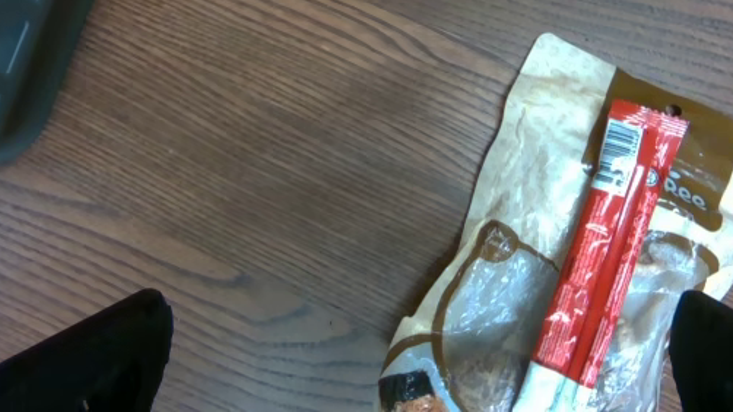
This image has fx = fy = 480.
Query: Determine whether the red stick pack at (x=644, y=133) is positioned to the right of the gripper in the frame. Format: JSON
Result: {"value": true}
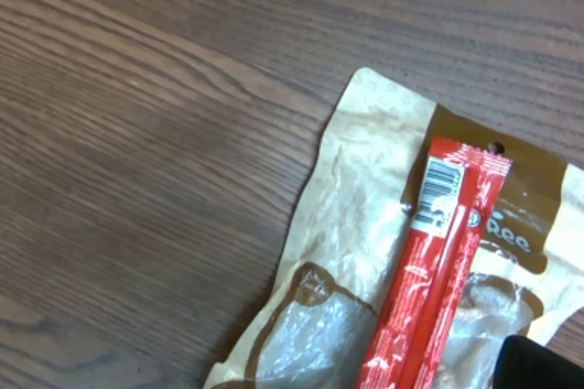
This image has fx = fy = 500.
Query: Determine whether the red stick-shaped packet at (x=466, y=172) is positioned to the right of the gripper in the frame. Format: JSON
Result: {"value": true}
